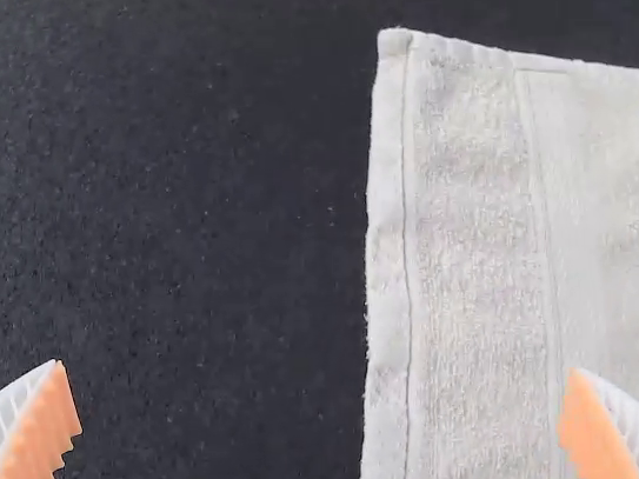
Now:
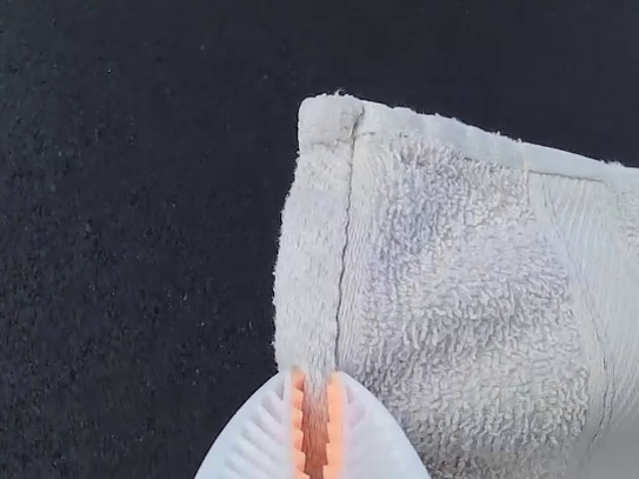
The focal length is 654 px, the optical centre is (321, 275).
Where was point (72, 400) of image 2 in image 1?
[198, 237]
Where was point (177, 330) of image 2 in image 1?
[295, 192]
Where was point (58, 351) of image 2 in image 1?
[194, 199]
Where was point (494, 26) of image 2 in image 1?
[560, 15]
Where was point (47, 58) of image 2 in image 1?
[212, 3]
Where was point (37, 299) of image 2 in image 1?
[183, 161]
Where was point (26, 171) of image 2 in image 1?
[188, 74]
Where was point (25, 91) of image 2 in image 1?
[192, 23]
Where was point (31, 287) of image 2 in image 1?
[180, 153]
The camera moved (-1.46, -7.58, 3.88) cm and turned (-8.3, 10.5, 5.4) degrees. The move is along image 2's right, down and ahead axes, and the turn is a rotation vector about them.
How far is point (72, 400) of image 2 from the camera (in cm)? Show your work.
Same point in image 1: (198, 237)
Lens distortion: too large to triangulate
Depth by eye ≈ 17.3 cm
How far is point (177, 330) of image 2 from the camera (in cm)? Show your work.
Same point in image 1: (295, 192)
Lens distortion: small
Corrected for the turn = (295, 192) rotated by (8.3, -10.5, -5.4) degrees = (157, 98)
Disparity in y = 98 - 330 = -232 px
Pixels from centre = 98 - 275 = -177 px
Depth = (focal length × move down - pixels from centre × move ahead) / disparity = (654 × (-7.58) - (-177) × 3.88) / (-232) = (-4957.32 - (-686.76)) / (-232) = -4270.56 / (-232) = 18.4 cm
